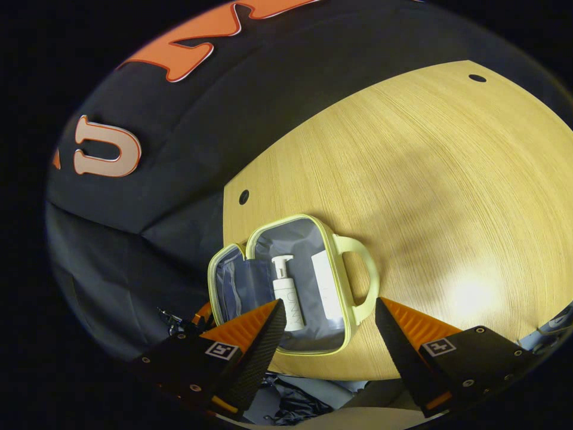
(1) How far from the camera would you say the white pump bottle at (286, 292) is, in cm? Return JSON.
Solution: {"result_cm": 35.9}
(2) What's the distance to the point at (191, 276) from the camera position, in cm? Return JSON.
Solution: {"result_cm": 80.1}
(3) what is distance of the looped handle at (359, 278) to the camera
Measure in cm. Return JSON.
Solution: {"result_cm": 30.6}
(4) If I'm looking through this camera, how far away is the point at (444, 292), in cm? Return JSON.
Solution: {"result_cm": 19.4}
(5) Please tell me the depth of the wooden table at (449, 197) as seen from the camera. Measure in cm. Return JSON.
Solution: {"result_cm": 23.2}
